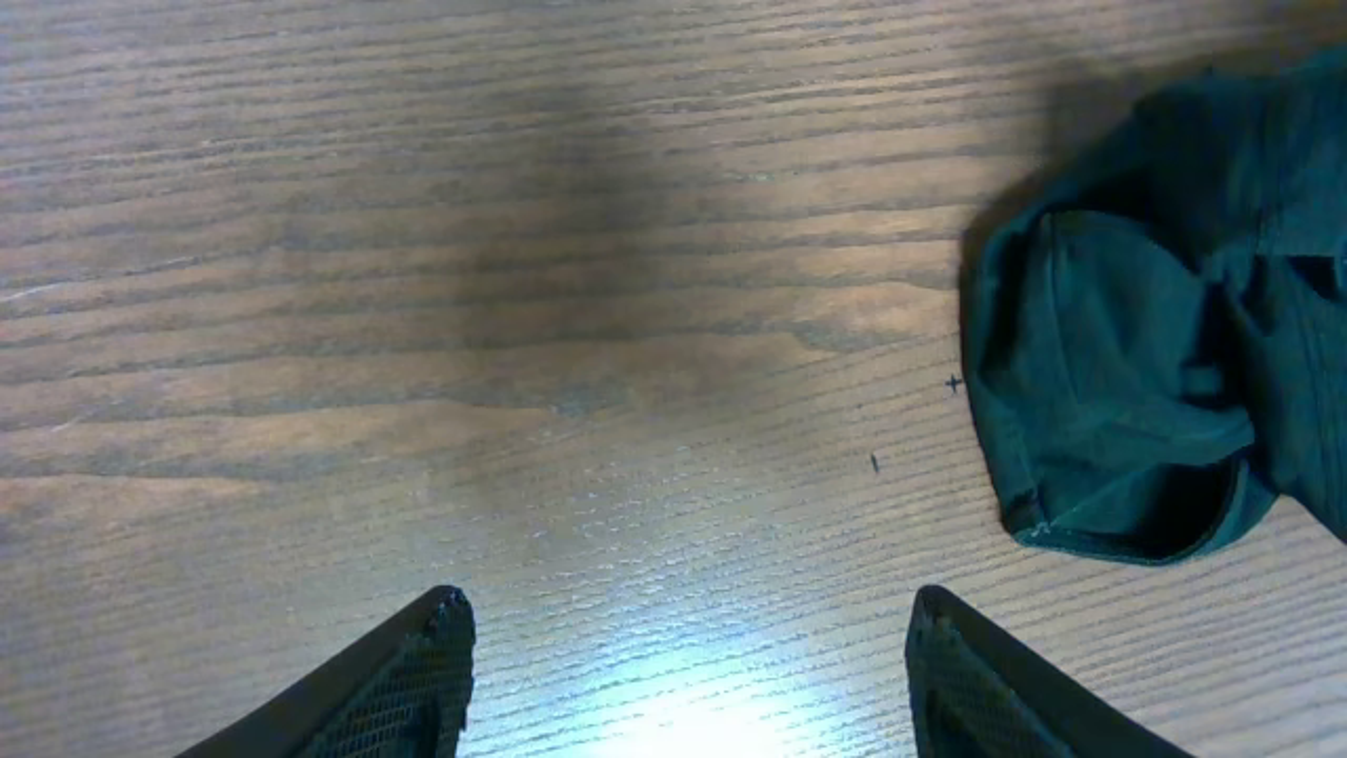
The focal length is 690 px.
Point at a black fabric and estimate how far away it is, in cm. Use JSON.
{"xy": [1158, 293], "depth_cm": 18.1}
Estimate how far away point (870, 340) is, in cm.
22.5
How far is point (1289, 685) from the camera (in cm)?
22.6
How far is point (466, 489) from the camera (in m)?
0.20
